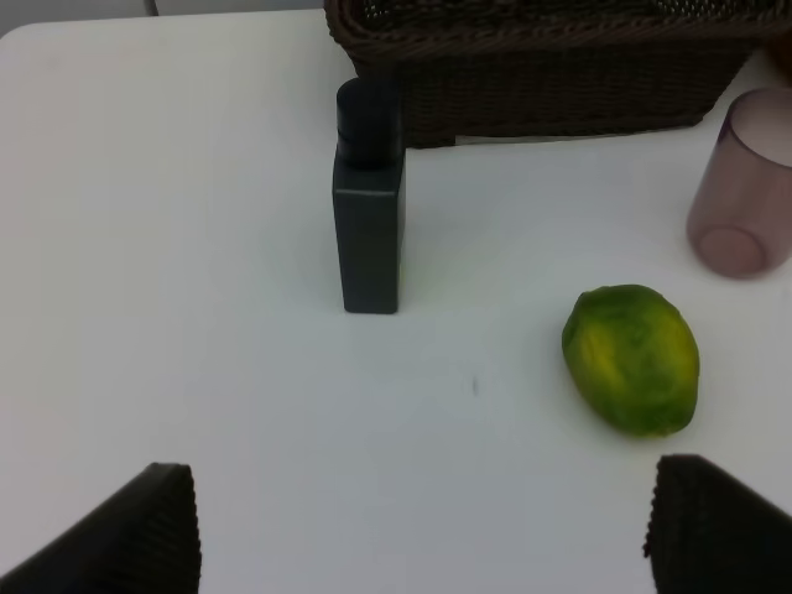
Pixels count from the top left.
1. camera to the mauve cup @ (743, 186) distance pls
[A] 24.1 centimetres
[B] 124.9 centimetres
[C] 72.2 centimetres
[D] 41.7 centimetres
D
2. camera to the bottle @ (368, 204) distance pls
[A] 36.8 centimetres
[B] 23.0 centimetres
A
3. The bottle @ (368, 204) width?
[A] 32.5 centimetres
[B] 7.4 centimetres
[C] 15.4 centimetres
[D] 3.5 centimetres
D
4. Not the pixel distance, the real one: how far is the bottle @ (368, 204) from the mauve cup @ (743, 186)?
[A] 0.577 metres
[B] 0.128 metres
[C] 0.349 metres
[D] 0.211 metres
D
